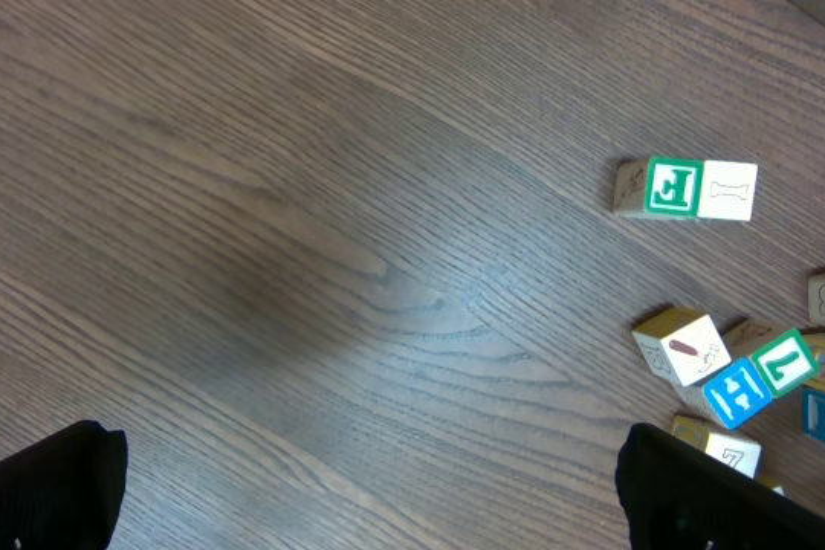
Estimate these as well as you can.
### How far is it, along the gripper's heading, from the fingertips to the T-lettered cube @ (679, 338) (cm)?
15.7 cm

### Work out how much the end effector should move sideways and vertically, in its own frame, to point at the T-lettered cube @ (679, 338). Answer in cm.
17.9 cm to the right; 7.7 cm down

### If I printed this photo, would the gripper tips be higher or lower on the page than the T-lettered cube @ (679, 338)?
lower

